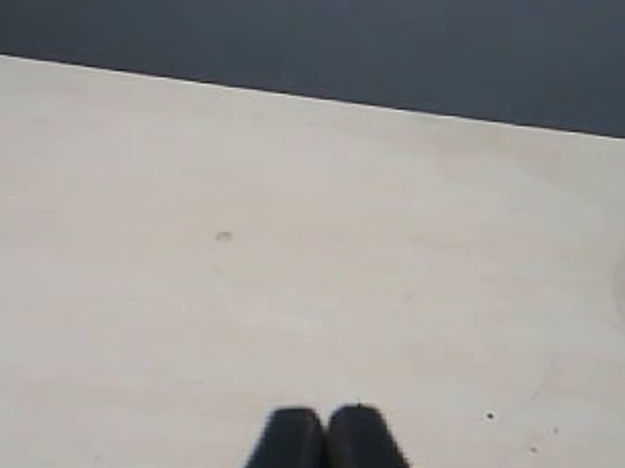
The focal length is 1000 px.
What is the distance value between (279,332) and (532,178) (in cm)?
25.2

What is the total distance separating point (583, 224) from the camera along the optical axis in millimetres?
591

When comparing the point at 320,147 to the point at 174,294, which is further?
the point at 320,147

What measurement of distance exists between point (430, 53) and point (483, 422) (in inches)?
27.91

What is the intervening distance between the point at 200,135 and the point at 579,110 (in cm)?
60.6

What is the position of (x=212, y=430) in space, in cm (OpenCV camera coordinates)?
(-3.9, 7.7, 39.6)

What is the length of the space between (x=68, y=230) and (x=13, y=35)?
25.44 inches

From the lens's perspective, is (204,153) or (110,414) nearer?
(110,414)

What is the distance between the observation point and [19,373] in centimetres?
41.0

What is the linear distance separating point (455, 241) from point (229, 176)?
0.446ft

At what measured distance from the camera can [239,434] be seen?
0.396 m

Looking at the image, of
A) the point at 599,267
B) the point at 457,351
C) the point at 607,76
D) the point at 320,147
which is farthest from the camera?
the point at 607,76

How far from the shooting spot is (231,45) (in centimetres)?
107.9

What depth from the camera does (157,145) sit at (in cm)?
60.4

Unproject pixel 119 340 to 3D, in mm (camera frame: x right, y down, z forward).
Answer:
(-84, 46, 437)

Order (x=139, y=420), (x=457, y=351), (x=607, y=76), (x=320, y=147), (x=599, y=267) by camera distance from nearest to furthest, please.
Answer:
(x=139, y=420) → (x=457, y=351) → (x=599, y=267) → (x=320, y=147) → (x=607, y=76)

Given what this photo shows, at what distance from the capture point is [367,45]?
1.070 m

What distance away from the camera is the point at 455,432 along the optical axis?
0.417m

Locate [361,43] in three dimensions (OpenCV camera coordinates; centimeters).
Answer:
(5.2, -20.4, 106.8)

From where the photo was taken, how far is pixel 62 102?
25.06 inches

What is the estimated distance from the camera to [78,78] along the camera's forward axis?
0.674 m

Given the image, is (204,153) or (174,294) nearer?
(174,294)

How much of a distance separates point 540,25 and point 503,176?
47.6cm
